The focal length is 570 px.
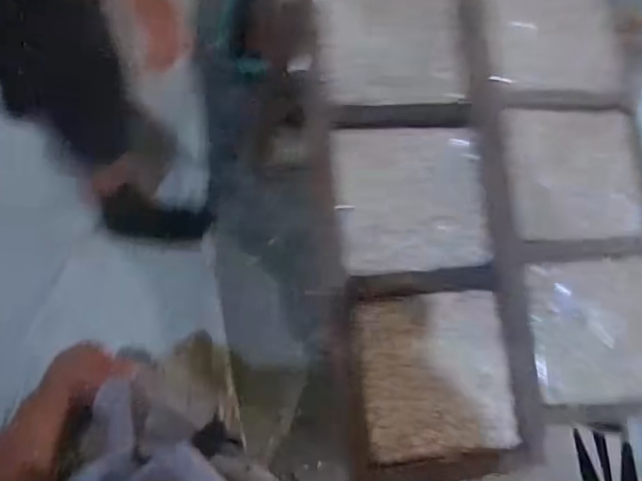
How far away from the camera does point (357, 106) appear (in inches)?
29.14

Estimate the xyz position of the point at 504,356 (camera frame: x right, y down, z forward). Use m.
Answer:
(0.206, 0.130, 0.647)

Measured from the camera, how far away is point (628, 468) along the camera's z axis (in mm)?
1012

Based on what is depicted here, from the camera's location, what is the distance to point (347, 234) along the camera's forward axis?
26.31 inches

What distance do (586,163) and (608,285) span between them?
0.16m

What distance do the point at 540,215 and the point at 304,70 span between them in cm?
34.8

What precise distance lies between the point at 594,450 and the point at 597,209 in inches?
23.60

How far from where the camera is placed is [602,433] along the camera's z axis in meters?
1.07

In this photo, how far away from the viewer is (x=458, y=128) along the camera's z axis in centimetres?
71.6

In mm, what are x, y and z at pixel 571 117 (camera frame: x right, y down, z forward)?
(322, -157, 750)

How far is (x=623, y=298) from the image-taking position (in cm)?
71.3

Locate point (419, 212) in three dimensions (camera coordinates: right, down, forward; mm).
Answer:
(119, -33, 695)

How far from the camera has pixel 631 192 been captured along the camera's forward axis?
71.8cm

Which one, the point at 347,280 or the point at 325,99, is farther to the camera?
the point at 325,99

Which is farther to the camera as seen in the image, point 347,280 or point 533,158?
point 533,158

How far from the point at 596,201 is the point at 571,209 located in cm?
3.1

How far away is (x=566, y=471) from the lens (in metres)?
1.37

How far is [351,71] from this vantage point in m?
0.73

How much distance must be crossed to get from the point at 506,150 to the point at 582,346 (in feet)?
0.83

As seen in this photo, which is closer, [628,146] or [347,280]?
[347,280]

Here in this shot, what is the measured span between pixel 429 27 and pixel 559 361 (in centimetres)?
42.6
